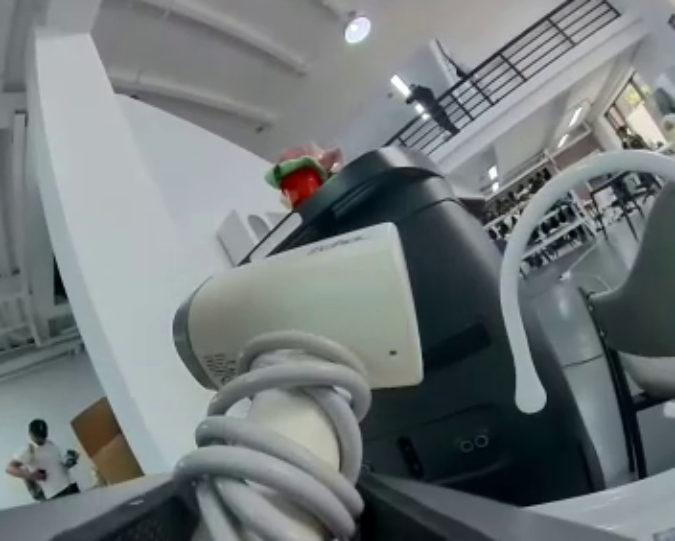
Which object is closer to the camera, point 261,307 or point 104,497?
point 104,497

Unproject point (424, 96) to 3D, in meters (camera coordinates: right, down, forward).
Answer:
(1.769, -3.414, 5.530)

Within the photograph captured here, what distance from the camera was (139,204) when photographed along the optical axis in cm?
57.8

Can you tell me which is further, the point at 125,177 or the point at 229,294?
the point at 125,177

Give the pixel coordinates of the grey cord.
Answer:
(280,476)

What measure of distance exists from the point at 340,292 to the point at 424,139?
20.639ft

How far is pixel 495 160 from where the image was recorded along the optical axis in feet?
17.122

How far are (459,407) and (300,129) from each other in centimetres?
681.6

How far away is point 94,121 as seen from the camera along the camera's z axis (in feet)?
1.995

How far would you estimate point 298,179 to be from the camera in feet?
1.673

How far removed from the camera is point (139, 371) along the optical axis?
388mm

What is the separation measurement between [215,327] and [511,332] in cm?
25.0

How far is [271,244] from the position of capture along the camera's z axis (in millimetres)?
498

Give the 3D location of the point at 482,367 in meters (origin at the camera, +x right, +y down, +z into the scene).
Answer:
(0.229, 0.141, 0.422)

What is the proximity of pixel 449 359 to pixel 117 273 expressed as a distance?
0.607m

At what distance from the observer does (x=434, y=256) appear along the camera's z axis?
0.460 m

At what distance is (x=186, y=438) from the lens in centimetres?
38.3

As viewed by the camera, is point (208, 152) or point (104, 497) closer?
point (104, 497)
